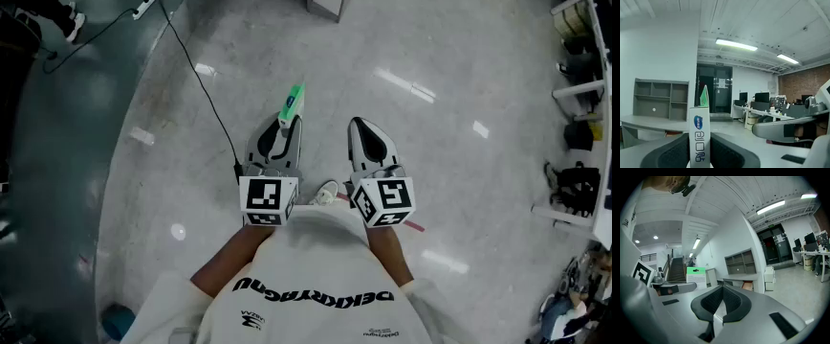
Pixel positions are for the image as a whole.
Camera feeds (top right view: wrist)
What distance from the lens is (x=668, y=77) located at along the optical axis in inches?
44.98

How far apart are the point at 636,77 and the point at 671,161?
1628 mm

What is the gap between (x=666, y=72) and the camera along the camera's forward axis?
1.141m

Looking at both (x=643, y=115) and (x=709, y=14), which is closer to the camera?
(x=643, y=115)

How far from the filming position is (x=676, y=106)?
3.735 ft

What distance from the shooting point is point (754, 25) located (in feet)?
7.076

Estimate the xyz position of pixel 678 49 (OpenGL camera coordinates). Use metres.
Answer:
(-0.736, 0.608, -1.264)

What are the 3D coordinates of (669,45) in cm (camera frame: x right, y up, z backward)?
(-89.0, 69.5, -120.9)

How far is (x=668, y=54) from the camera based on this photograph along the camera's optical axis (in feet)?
3.886

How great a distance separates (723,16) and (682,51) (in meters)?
1.375

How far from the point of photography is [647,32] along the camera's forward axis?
1.066 meters

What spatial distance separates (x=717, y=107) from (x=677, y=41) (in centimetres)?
351.2

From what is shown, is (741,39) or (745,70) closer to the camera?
(741,39)

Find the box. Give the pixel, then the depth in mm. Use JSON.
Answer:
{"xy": [699, 149], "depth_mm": 78}

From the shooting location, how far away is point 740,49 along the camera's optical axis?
3.385 metres

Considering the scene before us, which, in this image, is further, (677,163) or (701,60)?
(701,60)

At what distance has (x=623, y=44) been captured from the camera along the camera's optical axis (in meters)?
0.839

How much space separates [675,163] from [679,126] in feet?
3.326

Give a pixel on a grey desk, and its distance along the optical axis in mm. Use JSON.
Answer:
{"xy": [652, 125], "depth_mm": 664}
